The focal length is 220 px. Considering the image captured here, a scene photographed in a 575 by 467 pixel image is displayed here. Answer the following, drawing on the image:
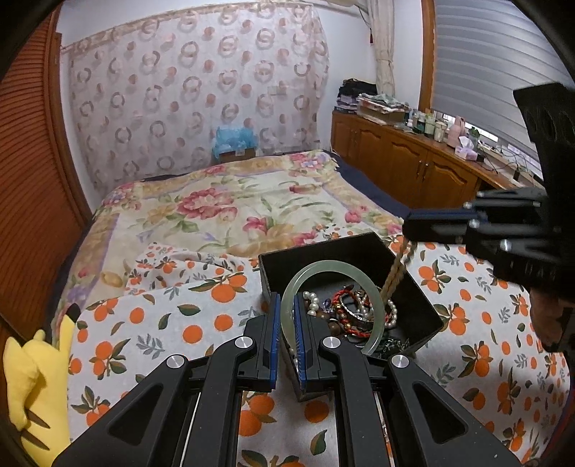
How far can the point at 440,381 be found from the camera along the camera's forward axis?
14.9cm

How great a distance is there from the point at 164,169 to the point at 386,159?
184.4 centimetres

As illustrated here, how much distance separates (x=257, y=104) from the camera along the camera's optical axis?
1.628 meters

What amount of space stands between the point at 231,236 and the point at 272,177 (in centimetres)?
50.3

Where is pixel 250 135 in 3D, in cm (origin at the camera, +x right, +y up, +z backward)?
(-31.6, 93.7, -172.1)

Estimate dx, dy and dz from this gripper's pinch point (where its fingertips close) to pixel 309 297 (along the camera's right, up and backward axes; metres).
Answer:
(0.021, -0.014, -0.068)

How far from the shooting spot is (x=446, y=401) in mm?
41

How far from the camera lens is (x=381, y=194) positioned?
3.302 feet

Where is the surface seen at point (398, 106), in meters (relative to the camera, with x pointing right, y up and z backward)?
(0.835, 1.046, -1.276)

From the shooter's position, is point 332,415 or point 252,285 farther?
point 252,285

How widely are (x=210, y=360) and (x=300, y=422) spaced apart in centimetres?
13.1

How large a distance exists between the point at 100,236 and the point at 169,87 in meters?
1.357

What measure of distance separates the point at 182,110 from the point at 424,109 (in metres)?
2.027

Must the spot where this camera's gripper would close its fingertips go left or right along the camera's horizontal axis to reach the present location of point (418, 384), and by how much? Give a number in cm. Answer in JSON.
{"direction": "right", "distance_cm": 4.3}

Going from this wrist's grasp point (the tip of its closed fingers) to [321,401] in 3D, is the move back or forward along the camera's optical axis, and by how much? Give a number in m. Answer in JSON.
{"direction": "forward", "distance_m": 0.021}

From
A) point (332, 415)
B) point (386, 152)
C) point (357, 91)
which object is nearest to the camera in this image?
point (332, 415)

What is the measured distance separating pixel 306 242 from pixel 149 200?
83.6 cm

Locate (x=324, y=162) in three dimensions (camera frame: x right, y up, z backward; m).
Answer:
(0.224, 0.492, -1.256)

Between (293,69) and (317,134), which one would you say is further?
(317,134)

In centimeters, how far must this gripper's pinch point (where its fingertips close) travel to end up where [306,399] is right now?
9.3

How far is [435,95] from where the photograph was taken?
121.0 centimetres

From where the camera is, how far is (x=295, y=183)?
3.481 feet

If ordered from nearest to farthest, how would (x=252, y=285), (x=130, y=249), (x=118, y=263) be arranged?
(x=252, y=285), (x=118, y=263), (x=130, y=249)

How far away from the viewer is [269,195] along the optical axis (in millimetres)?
972

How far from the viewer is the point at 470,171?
0.867 meters

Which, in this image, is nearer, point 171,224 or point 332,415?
point 332,415

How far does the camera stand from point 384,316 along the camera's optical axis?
124 millimetres
